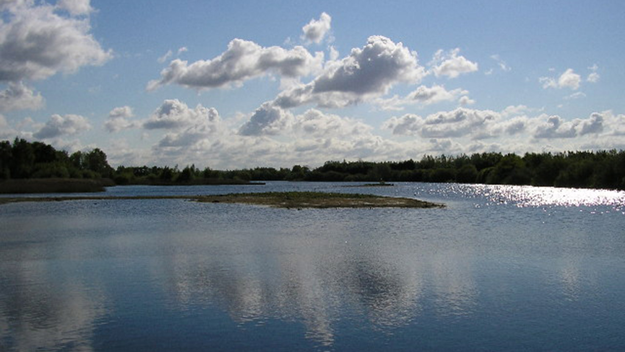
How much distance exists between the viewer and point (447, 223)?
5369 centimetres

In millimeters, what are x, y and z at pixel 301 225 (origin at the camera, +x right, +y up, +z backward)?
(-1016, -4610, -51469)

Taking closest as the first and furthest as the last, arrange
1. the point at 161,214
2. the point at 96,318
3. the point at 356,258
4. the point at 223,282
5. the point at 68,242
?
the point at 96,318, the point at 223,282, the point at 356,258, the point at 68,242, the point at 161,214

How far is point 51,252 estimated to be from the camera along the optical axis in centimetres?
3397

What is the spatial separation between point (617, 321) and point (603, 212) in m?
57.0

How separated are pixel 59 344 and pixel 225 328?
4.63m

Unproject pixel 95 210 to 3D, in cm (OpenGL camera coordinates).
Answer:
(-2971, -476, -7569)

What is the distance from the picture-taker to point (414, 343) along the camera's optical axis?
15352 mm

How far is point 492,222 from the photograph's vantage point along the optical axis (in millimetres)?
55031

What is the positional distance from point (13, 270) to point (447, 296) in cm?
2105

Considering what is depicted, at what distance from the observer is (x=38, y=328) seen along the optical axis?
17.0m

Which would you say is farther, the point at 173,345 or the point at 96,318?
the point at 96,318

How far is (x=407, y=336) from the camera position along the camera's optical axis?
16047 mm

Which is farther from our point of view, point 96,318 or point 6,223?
point 6,223

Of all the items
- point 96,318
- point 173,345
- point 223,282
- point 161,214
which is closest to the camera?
point 173,345

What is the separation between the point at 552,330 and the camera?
16672 mm

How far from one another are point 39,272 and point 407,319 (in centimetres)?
1867

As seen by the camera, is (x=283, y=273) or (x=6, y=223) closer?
(x=283, y=273)

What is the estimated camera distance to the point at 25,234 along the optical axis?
44750mm

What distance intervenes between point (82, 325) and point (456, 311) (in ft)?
40.0

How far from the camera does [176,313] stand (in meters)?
18.8

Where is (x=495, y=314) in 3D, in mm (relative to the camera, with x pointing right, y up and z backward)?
(6112, -4622, -18453)

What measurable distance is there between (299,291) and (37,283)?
456 inches
